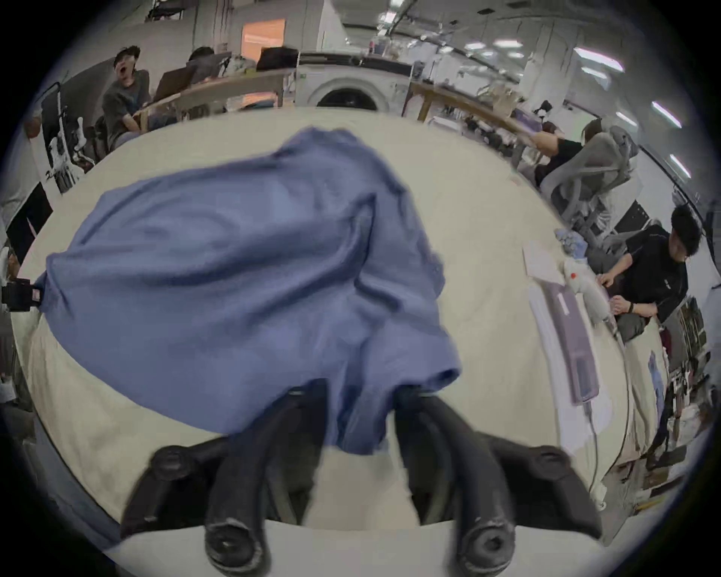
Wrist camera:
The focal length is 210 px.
Question: Is the surface at 428,230 out past 380 mm from the camera? Reply YES or NO.
Answer: NO

Question: Is the surface at 519,177 out past 300 mm from the camera? Reply YES or NO.
Answer: YES

Question: Is the surface at 253,124 out past 260 mm from the camera? Reply YES or NO.
Answer: YES

